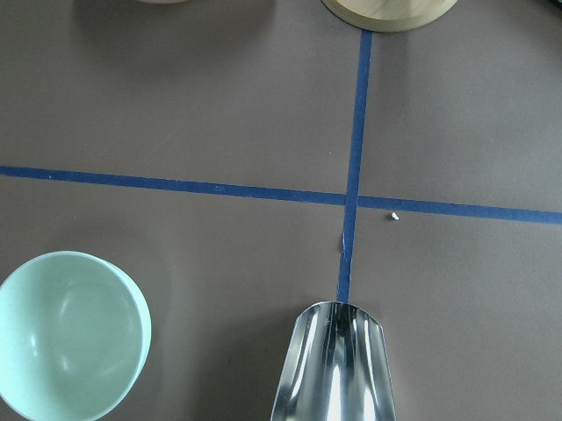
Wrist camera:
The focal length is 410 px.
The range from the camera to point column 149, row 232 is 37.5 centimeters.
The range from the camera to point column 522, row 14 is 35.8 centimeters.
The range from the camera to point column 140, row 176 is 38.1 centimeters.
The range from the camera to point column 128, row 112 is 38.8 centimeters.
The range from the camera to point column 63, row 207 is 38.7 centimeters.
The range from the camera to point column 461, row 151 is 35.3 centimeters.
